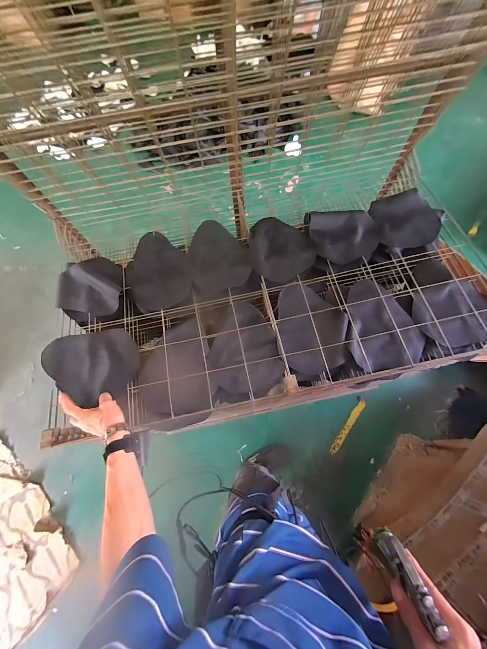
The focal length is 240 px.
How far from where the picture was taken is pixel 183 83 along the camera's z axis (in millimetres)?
561

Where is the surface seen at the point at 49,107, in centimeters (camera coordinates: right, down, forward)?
(-42.9, -48.1, 52.1)

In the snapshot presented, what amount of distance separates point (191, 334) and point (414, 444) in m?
1.457

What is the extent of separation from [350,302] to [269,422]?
1.010 m

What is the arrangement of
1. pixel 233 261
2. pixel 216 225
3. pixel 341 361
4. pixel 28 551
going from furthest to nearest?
pixel 28 551 → pixel 216 225 → pixel 233 261 → pixel 341 361

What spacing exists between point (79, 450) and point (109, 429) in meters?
1.411

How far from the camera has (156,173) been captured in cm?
71.7

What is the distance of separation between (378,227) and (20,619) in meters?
2.468

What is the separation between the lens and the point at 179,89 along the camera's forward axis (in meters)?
0.570

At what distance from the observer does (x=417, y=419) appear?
1432mm

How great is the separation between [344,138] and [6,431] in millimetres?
2431

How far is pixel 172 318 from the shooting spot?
2.199 feet

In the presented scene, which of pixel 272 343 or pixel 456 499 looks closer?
pixel 272 343

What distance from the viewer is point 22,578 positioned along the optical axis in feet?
4.135

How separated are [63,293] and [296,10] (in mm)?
878

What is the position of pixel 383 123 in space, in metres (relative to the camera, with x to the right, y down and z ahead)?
(0.410, -0.591, 0.691)

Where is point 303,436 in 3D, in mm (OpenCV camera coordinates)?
(351, 659, 1384)

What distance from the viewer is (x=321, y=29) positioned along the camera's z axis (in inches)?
19.55

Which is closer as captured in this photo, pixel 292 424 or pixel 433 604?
pixel 433 604

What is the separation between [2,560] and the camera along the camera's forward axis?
129.9 centimetres

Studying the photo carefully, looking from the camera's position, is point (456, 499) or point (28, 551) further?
point (28, 551)

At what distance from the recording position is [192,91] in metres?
0.575

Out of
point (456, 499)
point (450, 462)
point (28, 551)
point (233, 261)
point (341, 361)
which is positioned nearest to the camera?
point (341, 361)
